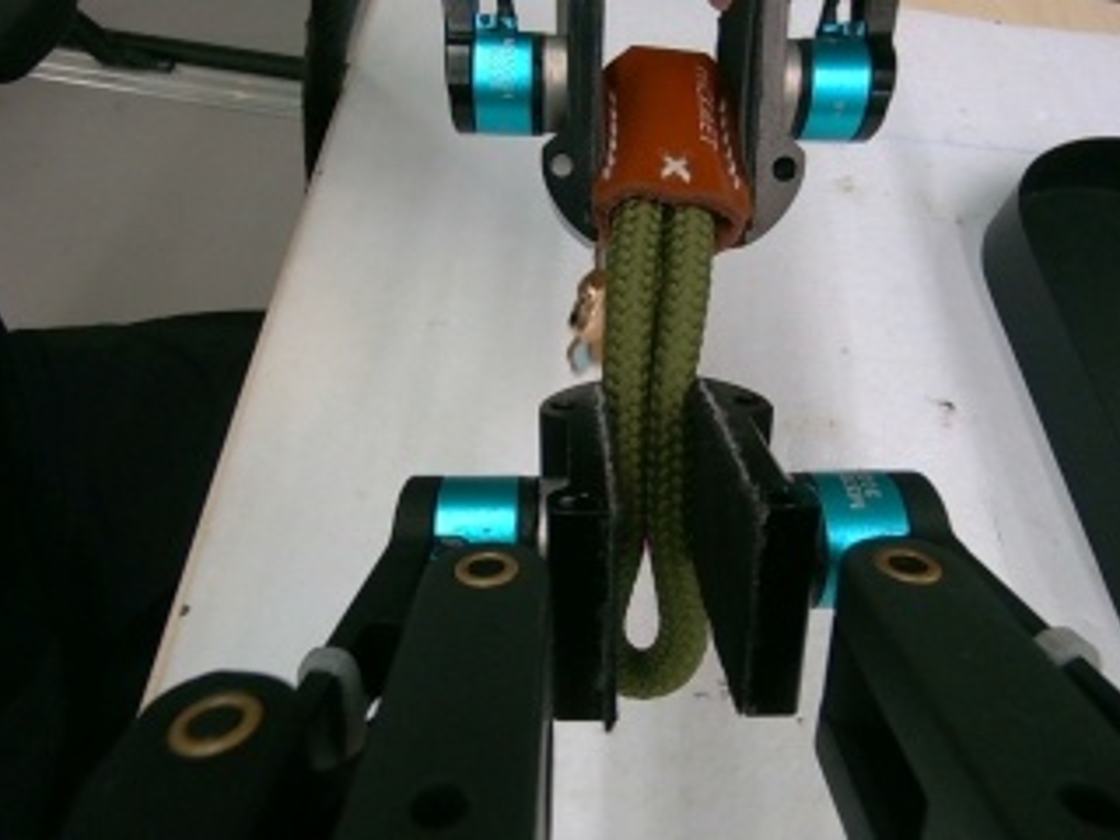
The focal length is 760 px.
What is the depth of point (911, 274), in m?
0.333
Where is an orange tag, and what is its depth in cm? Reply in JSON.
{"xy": [670, 141], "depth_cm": 9.3}
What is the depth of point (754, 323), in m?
0.306
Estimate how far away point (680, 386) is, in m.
0.091
